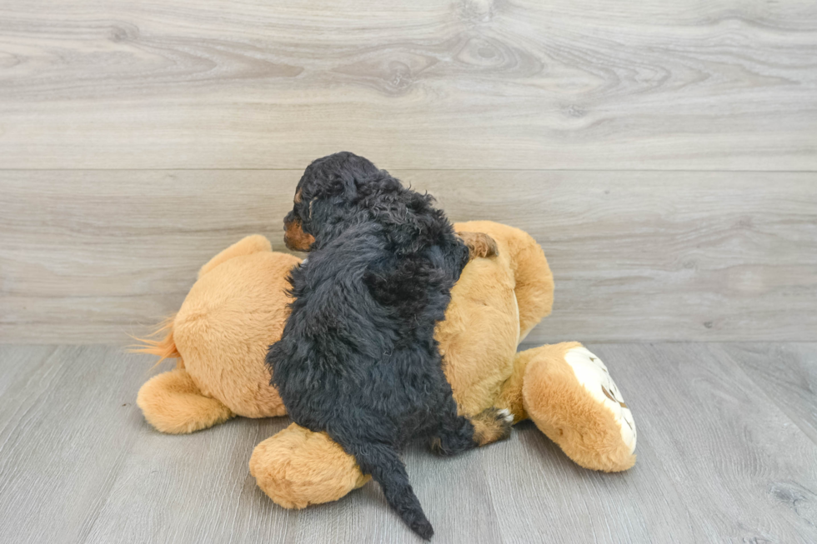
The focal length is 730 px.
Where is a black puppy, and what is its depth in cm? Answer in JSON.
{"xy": [373, 322], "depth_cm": 61.1}
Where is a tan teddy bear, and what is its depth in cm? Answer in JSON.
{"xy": [463, 338], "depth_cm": 69.8}
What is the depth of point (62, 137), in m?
0.817
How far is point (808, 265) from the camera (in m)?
0.908
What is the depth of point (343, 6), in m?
0.778
